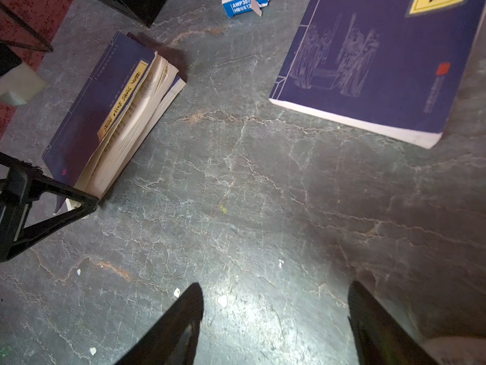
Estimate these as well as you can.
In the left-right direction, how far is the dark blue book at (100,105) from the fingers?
21.5cm left
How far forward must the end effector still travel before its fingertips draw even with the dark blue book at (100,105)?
about 19.8cm
